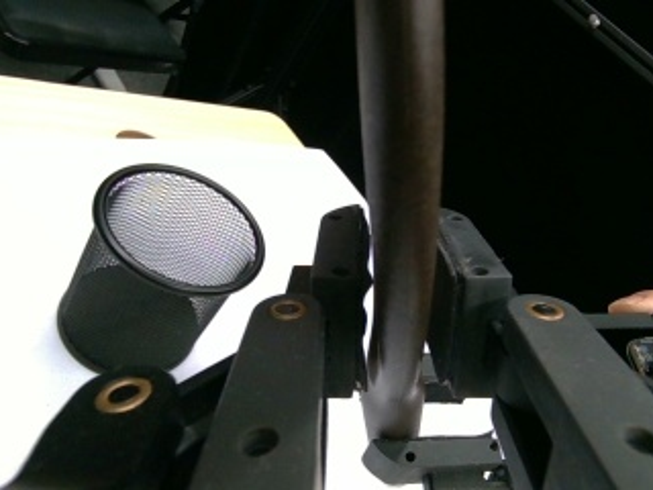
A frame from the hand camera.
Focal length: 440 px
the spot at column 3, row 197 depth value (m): 0.31
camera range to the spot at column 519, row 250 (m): 1.03
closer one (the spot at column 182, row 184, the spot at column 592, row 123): spot at column 182, row 184
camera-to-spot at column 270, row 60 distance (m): 1.46
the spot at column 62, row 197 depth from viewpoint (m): 0.33
